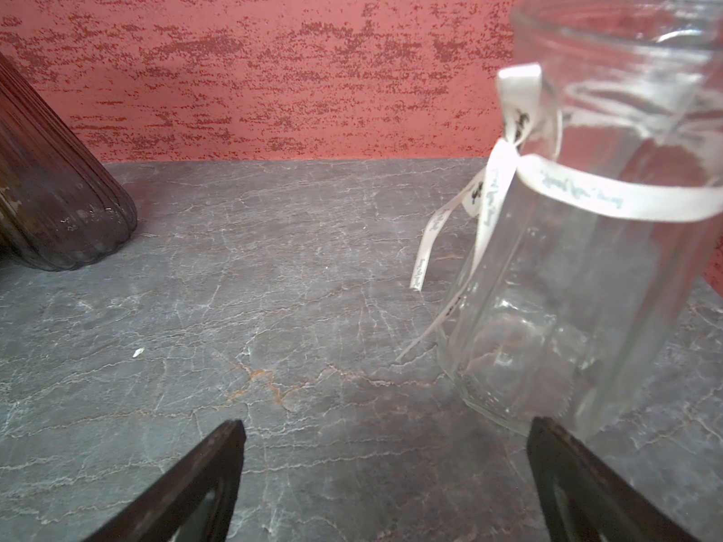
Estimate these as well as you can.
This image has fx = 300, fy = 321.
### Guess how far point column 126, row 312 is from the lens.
approximately 262 mm

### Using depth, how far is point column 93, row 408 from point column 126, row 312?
approximately 76 mm

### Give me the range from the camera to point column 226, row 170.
approximately 414 mm

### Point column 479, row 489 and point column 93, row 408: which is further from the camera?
point column 93, row 408

